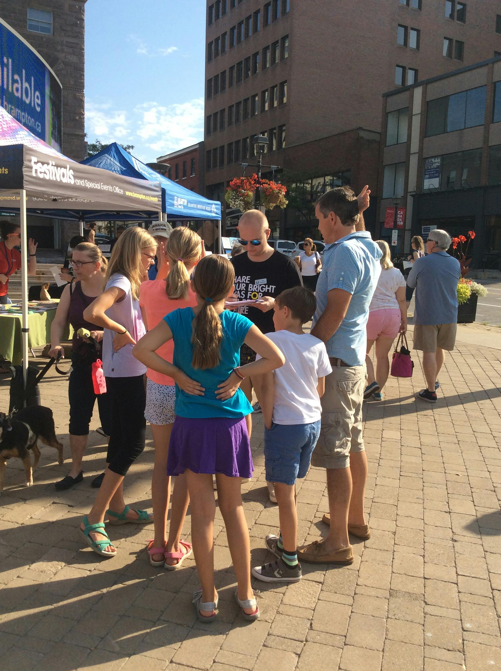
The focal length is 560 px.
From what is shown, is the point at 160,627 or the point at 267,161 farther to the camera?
the point at 267,161

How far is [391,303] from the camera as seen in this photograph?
647 centimetres

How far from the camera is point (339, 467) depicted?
3115mm

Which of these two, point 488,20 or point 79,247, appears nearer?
point 79,247

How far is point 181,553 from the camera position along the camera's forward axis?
10.5 feet

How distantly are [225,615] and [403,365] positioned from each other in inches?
175

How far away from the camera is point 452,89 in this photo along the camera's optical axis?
37.1 metres

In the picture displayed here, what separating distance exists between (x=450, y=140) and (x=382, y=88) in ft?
57.1

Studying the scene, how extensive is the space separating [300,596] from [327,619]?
219 mm

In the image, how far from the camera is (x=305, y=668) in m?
2.41

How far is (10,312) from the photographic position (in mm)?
7074

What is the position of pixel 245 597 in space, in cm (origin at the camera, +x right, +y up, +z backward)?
(-3, -127, -269)

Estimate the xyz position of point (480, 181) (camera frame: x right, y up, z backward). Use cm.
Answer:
(1467, 983, -3550)

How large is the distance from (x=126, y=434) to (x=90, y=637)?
108 centimetres

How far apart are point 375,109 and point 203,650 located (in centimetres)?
5600

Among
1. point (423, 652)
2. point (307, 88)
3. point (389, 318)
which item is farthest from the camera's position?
point (307, 88)

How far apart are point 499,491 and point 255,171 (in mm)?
51054

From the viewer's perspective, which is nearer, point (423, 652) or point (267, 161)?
point (423, 652)

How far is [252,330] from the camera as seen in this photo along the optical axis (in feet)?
8.28

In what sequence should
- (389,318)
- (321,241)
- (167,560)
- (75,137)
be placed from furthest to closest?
(321,241) → (75,137) → (389,318) → (167,560)

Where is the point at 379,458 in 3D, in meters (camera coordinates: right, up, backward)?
(1.16, -1.10, -5.01)

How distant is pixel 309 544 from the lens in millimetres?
3438

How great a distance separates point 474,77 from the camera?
1409 inches
